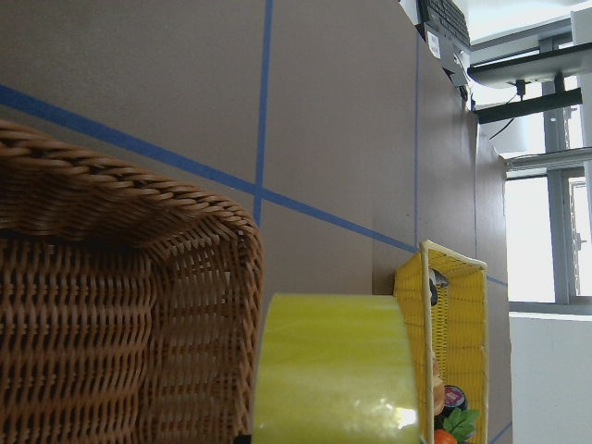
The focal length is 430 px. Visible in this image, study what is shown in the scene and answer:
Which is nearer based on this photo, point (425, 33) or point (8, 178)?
point (8, 178)

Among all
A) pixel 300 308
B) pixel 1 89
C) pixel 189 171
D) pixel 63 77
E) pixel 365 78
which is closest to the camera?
pixel 300 308

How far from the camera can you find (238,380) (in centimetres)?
25.6

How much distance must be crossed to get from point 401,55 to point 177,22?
0.471 metres

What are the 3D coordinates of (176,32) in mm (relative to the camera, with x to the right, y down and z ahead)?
(-90, -143, 321)

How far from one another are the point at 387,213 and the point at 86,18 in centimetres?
44.8

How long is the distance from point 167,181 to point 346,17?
16.68 inches

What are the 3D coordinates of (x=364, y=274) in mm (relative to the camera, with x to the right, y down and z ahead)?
(88, 64, 547)

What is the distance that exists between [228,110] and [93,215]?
0.175 meters

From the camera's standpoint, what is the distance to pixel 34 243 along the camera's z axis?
0.222 m

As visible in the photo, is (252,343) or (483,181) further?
(483,181)

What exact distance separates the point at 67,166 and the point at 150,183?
0.136 ft

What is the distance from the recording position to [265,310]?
1.246 feet

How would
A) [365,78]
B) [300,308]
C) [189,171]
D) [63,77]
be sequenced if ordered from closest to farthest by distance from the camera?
[300,308], [63,77], [189,171], [365,78]

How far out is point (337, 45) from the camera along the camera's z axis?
0.521m

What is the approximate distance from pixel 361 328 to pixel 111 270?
0.168 m

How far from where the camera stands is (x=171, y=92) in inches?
12.36

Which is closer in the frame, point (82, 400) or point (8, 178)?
point (8, 178)

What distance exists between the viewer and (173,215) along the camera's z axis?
0.797ft

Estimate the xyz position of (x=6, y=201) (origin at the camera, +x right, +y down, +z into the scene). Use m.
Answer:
(-0.130, -0.010, 0.192)

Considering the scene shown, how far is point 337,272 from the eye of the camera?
1.607 ft

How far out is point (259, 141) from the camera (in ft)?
1.286

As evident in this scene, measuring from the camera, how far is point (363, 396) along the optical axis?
127 millimetres
